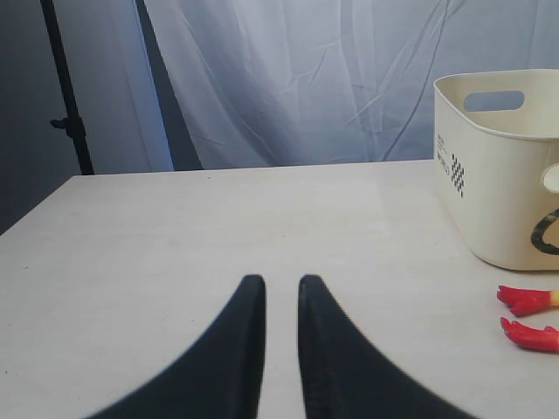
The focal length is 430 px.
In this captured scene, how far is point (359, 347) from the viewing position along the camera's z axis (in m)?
0.080

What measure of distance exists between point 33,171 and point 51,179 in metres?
0.055

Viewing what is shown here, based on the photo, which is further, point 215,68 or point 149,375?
point 215,68

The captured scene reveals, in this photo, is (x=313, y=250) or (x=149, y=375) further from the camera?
(x=313, y=250)

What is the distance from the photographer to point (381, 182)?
61.6 cm

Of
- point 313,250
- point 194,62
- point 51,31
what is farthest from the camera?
point 194,62

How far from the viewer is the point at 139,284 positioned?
45.5cm

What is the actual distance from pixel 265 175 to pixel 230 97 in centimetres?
26.2

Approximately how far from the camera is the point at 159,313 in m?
0.411

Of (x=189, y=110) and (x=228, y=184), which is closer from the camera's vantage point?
(x=228, y=184)

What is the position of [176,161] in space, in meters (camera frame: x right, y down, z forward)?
(-0.254, -0.073, 1.078)

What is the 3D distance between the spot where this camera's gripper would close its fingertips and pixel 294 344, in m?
0.263

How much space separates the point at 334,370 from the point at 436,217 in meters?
0.483

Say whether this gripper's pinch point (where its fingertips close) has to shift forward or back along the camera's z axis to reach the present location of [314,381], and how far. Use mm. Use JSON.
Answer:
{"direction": "back", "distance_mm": 34}

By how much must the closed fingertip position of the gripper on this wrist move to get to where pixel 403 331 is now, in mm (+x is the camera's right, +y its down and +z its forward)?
(104, 87, 246)

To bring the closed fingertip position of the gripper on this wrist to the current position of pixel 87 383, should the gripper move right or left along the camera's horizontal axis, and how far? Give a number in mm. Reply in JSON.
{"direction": "left", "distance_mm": 153}

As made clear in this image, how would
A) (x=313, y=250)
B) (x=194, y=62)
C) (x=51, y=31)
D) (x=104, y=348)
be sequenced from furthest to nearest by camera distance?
1. (x=194, y=62)
2. (x=51, y=31)
3. (x=313, y=250)
4. (x=104, y=348)

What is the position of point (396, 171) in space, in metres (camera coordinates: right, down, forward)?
(0.176, -0.028, 0.644)

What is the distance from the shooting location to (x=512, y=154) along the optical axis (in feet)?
1.184

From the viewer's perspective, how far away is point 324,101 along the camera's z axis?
2.656ft

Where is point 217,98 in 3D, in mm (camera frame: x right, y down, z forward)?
(-123, -188, 876)

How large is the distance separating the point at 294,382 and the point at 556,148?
0.274m

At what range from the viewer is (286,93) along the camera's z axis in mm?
821

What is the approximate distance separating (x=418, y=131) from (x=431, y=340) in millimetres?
518

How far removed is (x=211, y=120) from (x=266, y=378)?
2.170 feet

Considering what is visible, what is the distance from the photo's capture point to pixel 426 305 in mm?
390

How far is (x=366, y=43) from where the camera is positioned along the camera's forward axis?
2.408ft
